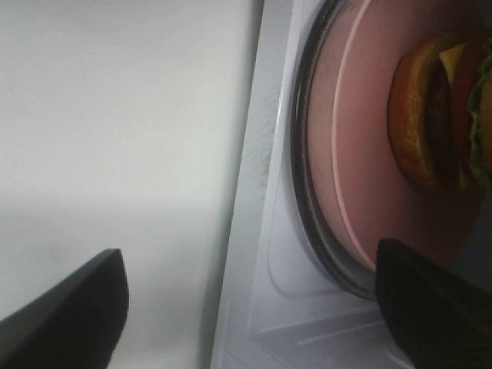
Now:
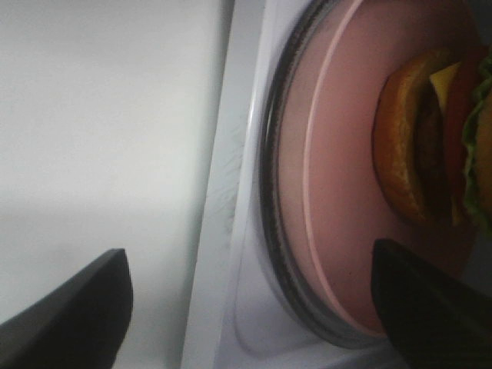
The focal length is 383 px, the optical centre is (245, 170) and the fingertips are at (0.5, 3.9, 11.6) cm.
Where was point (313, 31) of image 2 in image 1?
[336, 13]
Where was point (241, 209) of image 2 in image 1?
[274, 167]
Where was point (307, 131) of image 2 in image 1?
[335, 97]
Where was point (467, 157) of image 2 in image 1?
[473, 124]
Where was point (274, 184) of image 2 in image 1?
[304, 144]
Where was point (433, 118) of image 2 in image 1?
[443, 91]
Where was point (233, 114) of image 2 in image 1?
[265, 86]
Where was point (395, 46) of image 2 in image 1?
[408, 29]
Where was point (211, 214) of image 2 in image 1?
[247, 172]
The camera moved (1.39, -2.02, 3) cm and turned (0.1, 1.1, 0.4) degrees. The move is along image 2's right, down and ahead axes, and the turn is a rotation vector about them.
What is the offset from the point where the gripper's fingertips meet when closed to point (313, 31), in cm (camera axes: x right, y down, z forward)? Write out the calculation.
In image 1: (336, 13)
Lens distortion: small
Without the rotation = (336, 13) rotated by (-0.1, -1.1, -0.4) degrees = (327, 14)
Parallax in y = 14 - 31 = -17 px
Pixels from centre = 14 - 170 = -156 px
Depth = (focal length * move down - pixels from centre * move ahead) / parallax = (383 * (-2.02) - (-156) * 3) / (-17) = (-773.66 - (-468)) / (-17) = -305.66 / (-17) = 18.0 cm
Right of the camera = (x - centre x) * depth / focal length = (313 - 245) * 18.0 / 383 = 3.2 cm
Down from the camera = (y - centre y) * depth / focal length = (31 - 170) * 18.0 / 383 = -6.5 cm
Offset = (right, down, depth) - fingertips = (3.2, -6.5, 18.0) - (0.5, 3.9, 11.6) = (2.7, -10.4, 6.4) cm
Is that point where the fingertips would close? no
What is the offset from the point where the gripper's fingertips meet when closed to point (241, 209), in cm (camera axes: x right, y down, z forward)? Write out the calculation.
In image 1: (274, 167)
Lens distortion: small
Without the rotation = (274, 167) rotated by (-0.1, -1.1, -0.4) degrees = (267, 167)
Parallax in y = 167 - 209 = -42 px
Pixels from centre = 167 - 170 = -3 px
Depth = (focal length * move down - pixels from centre * move ahead) / parallax = (383 * (-2.02) - (-3) * 3) / (-42) = (-773.66 - (-9)) / (-42) = -764.66 / (-42) = 18.2 cm
Right of the camera = (x - centre x) * depth / focal length = (241 - 245) * 18.2 / 383 = -0.2 cm
Down from the camera = (y - centre y) * depth / focal length = (209 - 170) * 18.2 / 383 = 1.9 cm
Offset = (right, down, depth) - fingertips = (-0.2, 1.9, 18.2) - (0.5, 3.9, 11.6) = (-0.7, -2.0, 6.6) cm
Is that point where the fingertips would close? no
